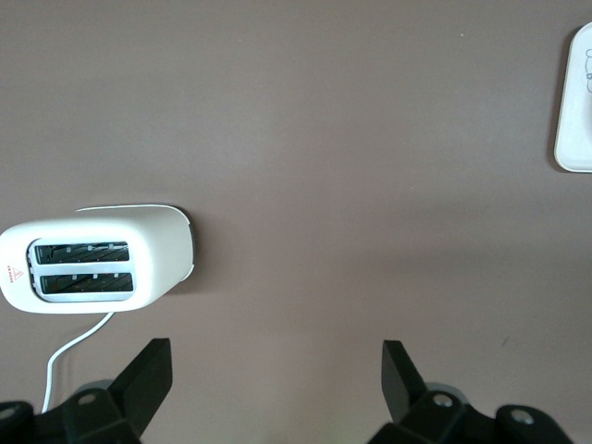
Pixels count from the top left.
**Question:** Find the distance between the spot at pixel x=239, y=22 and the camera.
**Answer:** 0.558 m

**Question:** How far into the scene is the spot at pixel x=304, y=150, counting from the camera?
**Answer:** 0.584 m

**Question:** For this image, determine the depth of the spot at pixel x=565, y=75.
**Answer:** 0.545 m

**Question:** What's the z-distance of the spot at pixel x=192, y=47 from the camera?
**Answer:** 0.567 m

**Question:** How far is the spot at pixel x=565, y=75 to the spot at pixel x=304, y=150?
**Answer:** 0.415 m

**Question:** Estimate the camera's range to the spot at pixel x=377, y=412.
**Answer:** 0.648 m

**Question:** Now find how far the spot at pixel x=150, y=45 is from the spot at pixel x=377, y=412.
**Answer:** 0.739 m

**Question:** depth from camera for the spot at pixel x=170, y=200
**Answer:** 0.607 m

